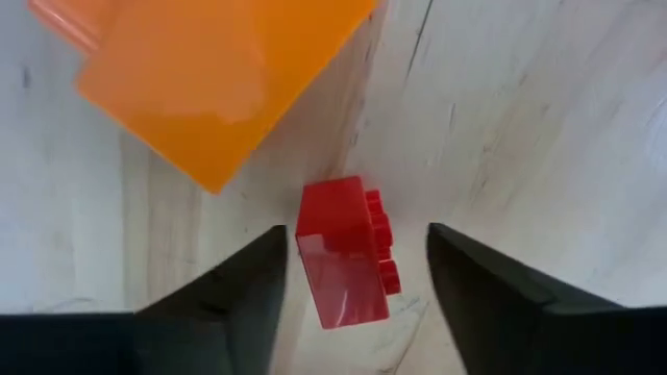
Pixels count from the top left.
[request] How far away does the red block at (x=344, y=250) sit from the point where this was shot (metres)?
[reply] 0.086 m
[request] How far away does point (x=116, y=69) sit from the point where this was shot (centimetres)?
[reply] 6.9 cm
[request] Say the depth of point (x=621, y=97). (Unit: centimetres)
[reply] 10.2 cm
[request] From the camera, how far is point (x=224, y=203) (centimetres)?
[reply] 11.6 cm
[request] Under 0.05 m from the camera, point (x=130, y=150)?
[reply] no
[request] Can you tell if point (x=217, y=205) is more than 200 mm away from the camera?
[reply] no
